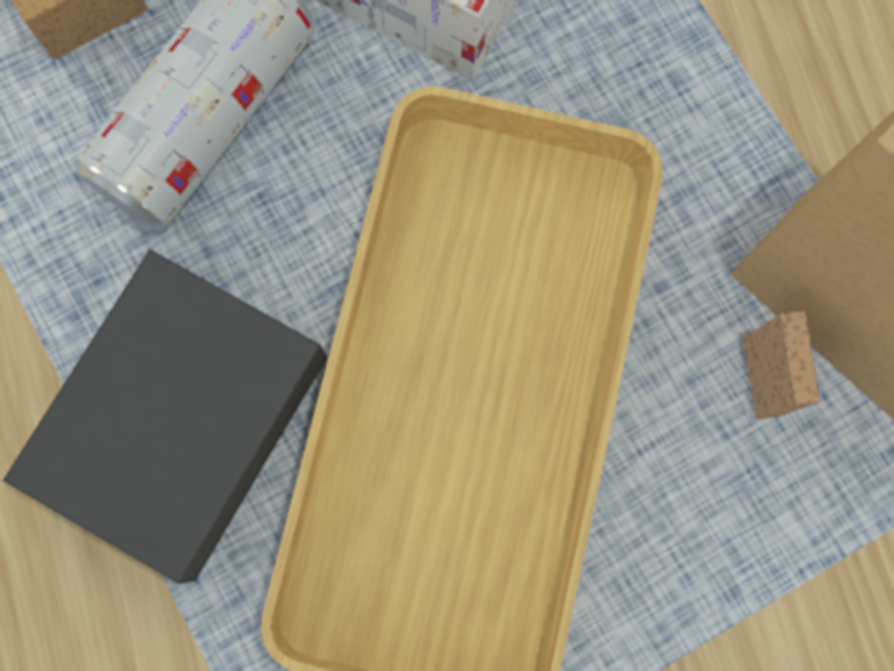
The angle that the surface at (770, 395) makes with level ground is 90 degrees.
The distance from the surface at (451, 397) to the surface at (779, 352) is 158 mm.
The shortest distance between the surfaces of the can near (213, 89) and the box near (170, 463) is 14 mm.
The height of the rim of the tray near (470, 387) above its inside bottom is 32 mm.
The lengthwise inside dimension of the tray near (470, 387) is 277 mm.
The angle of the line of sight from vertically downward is 11 degrees.
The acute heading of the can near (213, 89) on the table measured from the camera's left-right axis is 56 degrees.
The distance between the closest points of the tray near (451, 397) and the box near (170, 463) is 5 mm.
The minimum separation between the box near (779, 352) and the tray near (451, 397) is 61 mm.
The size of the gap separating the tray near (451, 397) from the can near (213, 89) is 61 mm.
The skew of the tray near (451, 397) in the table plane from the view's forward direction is 8 degrees.
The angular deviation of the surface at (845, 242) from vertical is 0 degrees.
